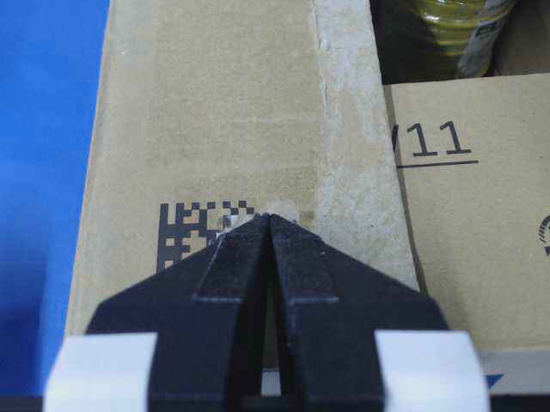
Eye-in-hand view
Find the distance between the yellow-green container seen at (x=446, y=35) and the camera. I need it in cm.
approximately 25.3 cm
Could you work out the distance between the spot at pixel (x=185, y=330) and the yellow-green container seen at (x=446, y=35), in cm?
approximately 21.3 cm
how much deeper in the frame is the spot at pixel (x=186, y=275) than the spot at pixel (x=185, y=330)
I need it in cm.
approximately 2.4 cm
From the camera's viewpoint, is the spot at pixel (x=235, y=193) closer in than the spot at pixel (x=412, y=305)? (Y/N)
N
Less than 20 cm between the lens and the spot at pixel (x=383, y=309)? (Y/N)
Y
